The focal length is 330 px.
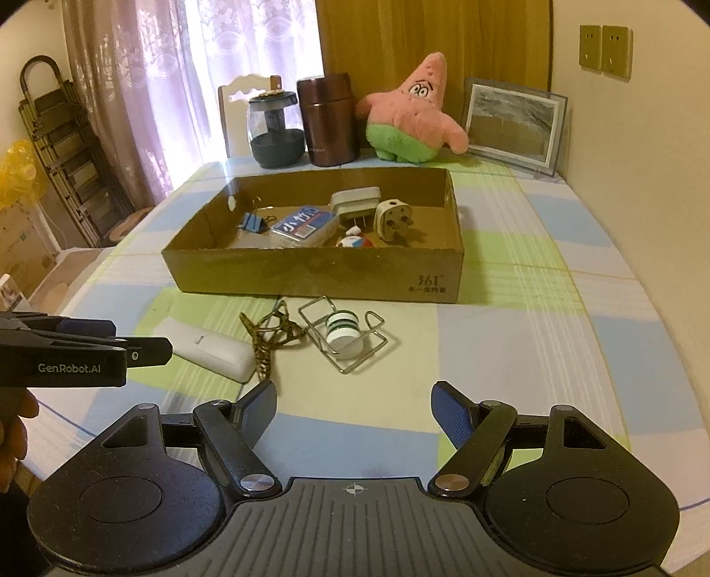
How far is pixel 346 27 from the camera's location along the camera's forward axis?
51.8 cm

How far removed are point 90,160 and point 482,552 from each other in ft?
8.617

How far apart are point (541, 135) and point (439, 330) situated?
0.504m

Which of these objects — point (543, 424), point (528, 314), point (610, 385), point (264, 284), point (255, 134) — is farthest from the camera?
point (255, 134)

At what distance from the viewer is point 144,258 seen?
463 millimetres

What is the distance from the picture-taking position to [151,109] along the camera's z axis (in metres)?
1.396

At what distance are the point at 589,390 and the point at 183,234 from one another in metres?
0.488

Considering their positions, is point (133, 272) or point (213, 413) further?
point (133, 272)

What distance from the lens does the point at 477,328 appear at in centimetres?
30.7

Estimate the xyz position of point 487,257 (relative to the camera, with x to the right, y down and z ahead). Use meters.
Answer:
(0.165, -0.062, 0.384)

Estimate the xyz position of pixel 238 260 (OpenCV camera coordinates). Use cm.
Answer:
(-12.2, -5.0, 33.4)

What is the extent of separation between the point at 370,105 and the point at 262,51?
3.617ft

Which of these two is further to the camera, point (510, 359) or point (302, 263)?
point (302, 263)

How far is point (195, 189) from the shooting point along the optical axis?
646 mm

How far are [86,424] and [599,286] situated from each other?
61.0cm

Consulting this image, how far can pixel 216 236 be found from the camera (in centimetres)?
45.5

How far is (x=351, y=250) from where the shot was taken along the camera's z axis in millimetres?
306

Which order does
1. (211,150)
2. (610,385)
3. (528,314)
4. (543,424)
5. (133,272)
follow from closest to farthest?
(543,424)
(610,385)
(528,314)
(133,272)
(211,150)

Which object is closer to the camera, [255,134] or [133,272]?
[133,272]

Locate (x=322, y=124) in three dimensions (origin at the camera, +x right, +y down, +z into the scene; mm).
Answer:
(-64, -367, 595)

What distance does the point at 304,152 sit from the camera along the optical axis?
692 millimetres

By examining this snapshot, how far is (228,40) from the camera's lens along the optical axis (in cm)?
114.8

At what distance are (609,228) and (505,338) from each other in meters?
0.327
